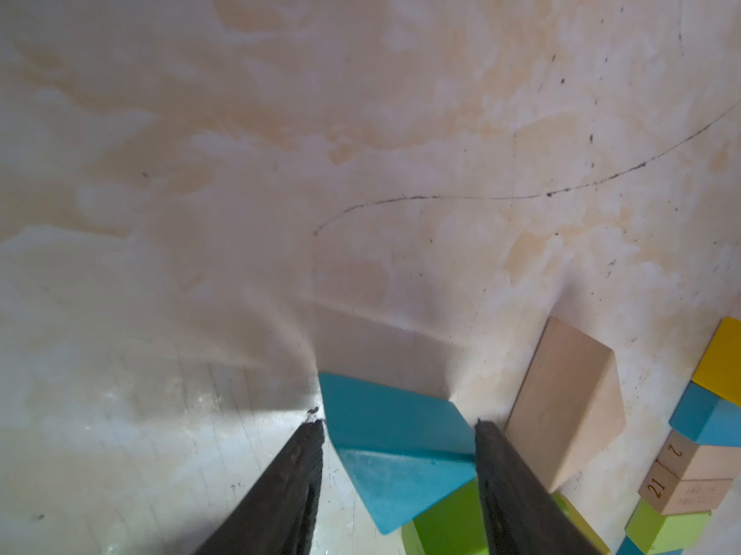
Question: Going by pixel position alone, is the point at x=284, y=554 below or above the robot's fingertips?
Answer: In the picture, the point at x=284, y=554 is below the robot's fingertips.

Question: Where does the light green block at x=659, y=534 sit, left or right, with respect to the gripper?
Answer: Should be right.

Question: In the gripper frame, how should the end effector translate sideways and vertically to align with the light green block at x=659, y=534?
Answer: The gripper should go 17.1 cm right and 14.5 cm down.

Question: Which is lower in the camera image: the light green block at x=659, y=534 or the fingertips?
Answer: The light green block at x=659, y=534 is lower in the camera image.

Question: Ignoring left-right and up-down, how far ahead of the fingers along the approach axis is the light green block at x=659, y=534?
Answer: Estimated 4.1 cm.

